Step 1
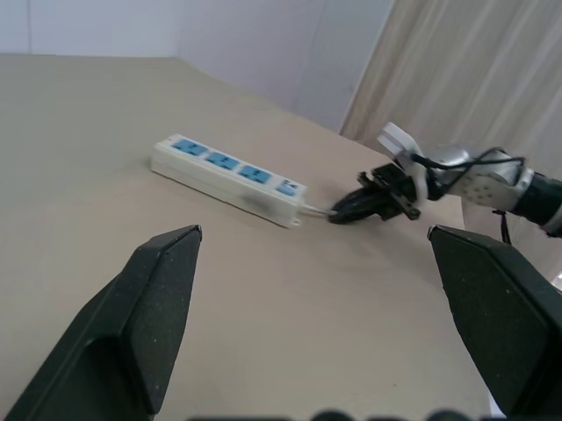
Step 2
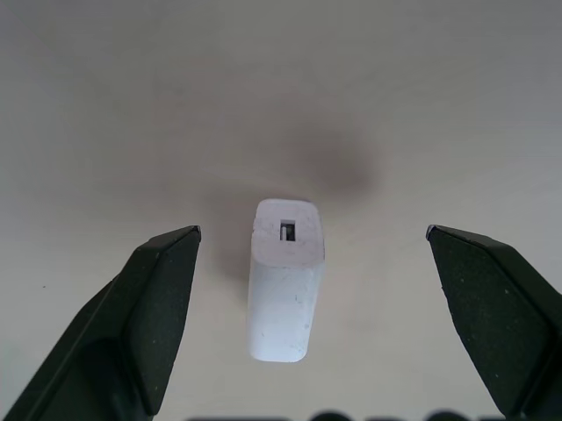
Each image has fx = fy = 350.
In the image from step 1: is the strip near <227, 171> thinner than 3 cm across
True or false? False
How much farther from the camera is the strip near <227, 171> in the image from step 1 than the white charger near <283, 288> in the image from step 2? 29.0 cm
